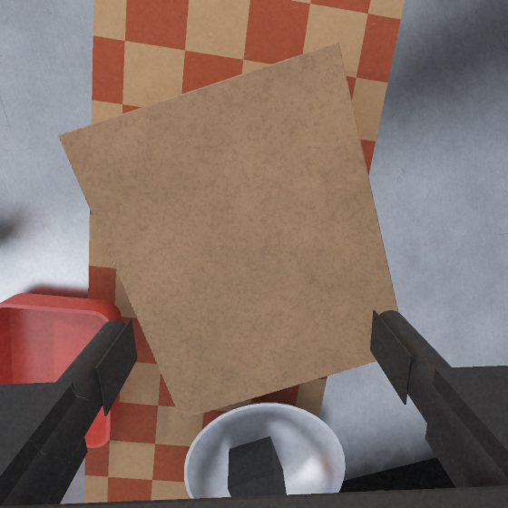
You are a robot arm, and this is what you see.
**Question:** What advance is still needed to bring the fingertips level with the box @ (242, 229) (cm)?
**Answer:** 11.6 cm

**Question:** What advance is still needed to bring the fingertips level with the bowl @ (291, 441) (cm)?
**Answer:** 15.5 cm

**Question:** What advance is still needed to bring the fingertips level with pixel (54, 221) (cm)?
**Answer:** 16.6 cm

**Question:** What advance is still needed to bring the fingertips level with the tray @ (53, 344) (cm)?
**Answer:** 15.6 cm

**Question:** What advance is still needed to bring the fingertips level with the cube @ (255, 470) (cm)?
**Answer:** 12.0 cm

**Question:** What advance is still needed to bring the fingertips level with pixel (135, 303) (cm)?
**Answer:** 11.2 cm

